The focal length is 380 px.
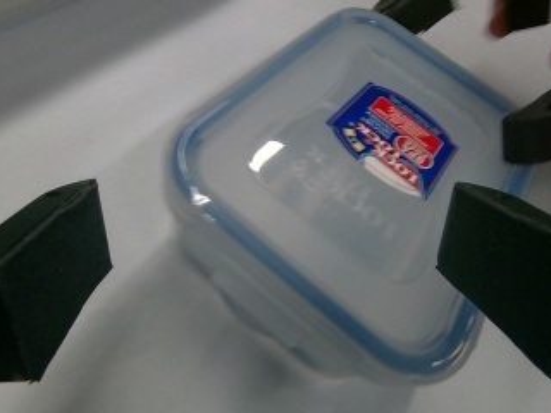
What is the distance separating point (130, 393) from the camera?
10.8 cm

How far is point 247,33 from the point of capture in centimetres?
21.1

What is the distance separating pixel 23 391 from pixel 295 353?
0.084m

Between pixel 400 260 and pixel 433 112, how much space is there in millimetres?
62

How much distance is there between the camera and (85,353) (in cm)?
11.0

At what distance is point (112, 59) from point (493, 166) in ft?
0.545

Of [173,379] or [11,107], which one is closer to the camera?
[173,379]

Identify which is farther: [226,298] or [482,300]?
[226,298]

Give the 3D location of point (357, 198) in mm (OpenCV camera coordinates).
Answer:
(23, -2, 107)

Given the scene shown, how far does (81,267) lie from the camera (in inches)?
3.12

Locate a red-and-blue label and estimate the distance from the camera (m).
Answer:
(395, 140), 0.122 m

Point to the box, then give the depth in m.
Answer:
(331, 214), 0.102 m

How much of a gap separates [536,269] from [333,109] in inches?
2.83

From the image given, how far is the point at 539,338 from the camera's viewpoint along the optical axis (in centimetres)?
7.0

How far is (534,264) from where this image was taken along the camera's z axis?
71 millimetres

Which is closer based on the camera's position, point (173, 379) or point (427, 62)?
point (173, 379)

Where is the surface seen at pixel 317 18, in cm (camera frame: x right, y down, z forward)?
(2.6, -12.1, 24.1)

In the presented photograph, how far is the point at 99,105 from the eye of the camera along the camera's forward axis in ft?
0.513

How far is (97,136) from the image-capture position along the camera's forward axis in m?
0.148
